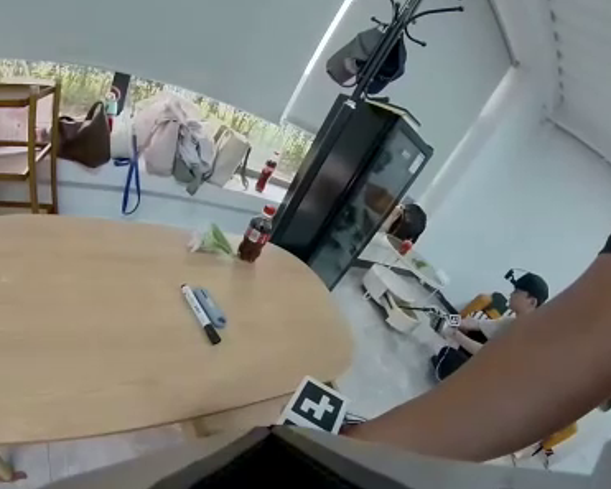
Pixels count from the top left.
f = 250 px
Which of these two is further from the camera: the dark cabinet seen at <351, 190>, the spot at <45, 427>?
dark cabinet seen at <351, 190>
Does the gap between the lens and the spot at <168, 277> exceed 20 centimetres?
yep
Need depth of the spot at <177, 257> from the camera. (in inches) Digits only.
20.9
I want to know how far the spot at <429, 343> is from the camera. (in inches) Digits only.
76.9
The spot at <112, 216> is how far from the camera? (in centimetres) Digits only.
99.3
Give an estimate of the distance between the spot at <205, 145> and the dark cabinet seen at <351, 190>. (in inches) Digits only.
27.5
